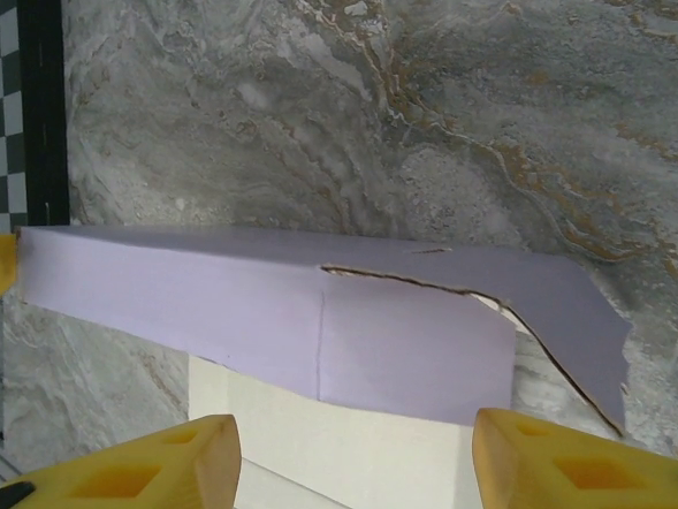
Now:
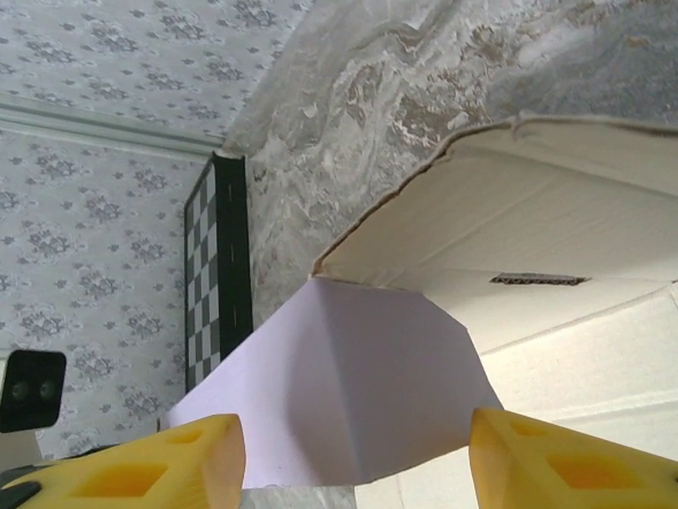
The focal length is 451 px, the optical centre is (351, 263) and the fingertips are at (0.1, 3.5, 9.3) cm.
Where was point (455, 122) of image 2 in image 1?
[353, 8]
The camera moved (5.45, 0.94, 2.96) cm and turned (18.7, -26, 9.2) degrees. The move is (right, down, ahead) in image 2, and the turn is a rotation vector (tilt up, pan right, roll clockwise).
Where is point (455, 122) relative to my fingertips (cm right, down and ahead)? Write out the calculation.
Same point in image 1: (353, 8)
Lens distortion: small
Corrected for the turn = (353, 8) rotated by (-18.7, 26, -9.2) degrees = (530, 152)
Parallax in x = 530 - 455 = 75 px
Pixels from centre = 530 - 351 = 179 px
Depth = (focal length × move right - pixels from centre × move ahead) / parallax = (451 × 5.45 - 179 × 2.96) / 75 = (2457.95 - 529.84) / 75 = 1928.11 / 75 = 25.7 cm
Right of the camera = (x - centre x) × depth / focal length = (455 - 351) × 25.7 / 451 = 5.9 cm
Down from the camera = (y - centre y) × depth / focal length = (122 - 263) × 25.7 / 451 = -8.0 cm
Offset = (right, down, depth) - fingertips = (5.9, -8.0, 25.7) - (0.1, 3.5, 9.3) = (5.8, -11.5, 16.4) cm
Between the fingers? no
